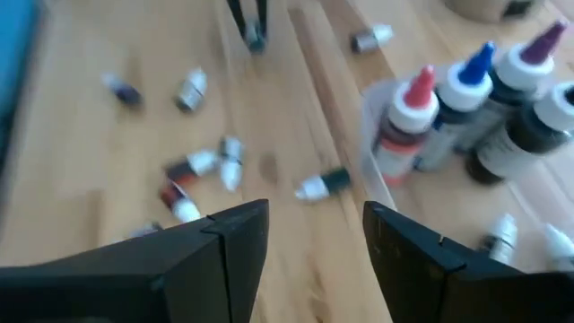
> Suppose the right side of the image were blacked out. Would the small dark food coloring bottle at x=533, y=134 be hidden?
yes
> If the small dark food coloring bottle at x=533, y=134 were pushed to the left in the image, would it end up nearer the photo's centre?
yes
